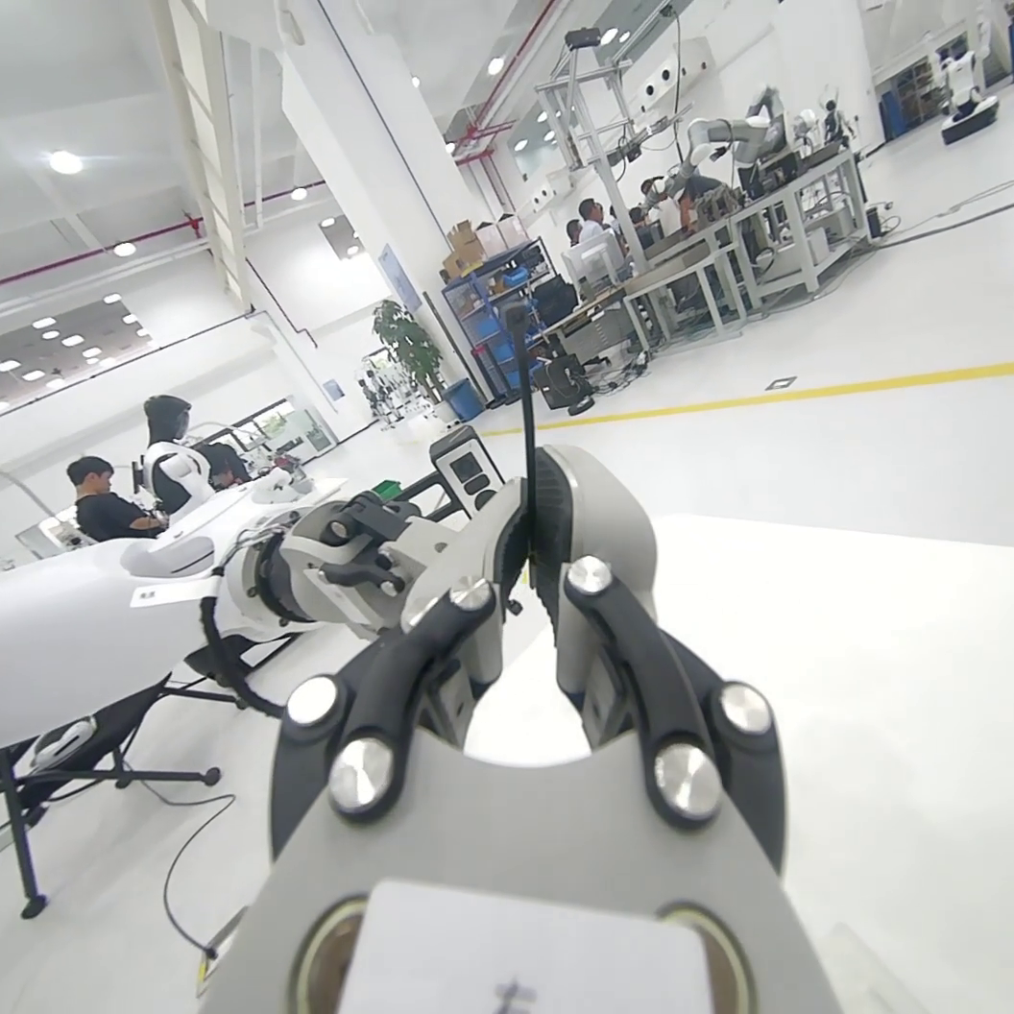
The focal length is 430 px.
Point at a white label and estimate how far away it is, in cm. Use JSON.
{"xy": [434, 949], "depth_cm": 4.3}
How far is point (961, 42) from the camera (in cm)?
427.6
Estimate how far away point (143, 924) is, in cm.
128.0
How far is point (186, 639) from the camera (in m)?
0.233
